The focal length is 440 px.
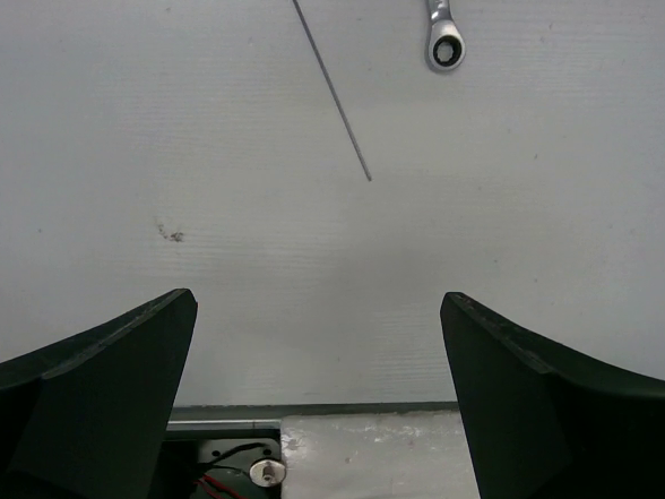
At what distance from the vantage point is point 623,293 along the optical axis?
1.042 ft

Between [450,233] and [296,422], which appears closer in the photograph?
[450,233]

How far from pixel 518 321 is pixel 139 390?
28.2 cm

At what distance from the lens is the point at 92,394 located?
0.087m

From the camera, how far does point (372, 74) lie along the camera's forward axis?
9.94 inches

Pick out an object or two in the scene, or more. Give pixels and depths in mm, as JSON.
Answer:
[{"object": "thin rod", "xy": [327, 78], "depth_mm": 252}]

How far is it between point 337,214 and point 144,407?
0.189 metres

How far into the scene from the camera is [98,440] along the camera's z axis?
0.090 m

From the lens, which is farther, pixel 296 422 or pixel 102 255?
pixel 296 422

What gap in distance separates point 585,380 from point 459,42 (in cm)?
22.0

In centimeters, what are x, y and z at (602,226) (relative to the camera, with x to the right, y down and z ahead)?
(18.3, -1.5, 29.7)

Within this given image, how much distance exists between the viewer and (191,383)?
0.325m

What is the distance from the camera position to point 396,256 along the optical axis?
0.296 m

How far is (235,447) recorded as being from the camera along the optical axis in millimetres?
353

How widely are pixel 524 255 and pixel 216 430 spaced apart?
0.869 ft

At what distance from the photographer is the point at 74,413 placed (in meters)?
0.081

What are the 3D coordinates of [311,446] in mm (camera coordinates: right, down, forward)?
(-17, 157, 351)
